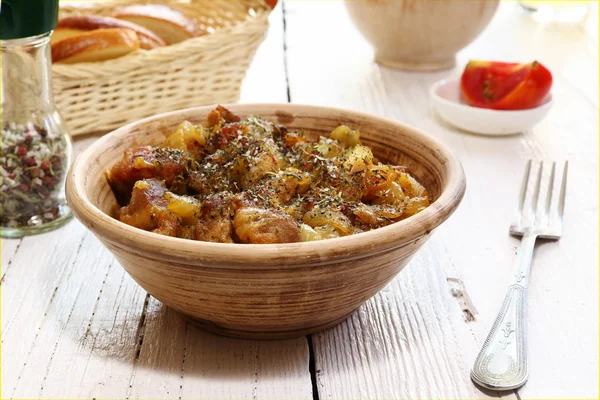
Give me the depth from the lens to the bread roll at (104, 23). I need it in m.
0.731 meters
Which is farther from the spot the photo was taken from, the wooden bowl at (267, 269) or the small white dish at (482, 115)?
the small white dish
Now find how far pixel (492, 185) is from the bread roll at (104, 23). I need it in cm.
26.2 centimeters
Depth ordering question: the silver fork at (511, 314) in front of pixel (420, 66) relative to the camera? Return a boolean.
true
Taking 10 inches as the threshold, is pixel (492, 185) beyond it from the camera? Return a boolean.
true
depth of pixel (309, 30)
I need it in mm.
996 millimeters
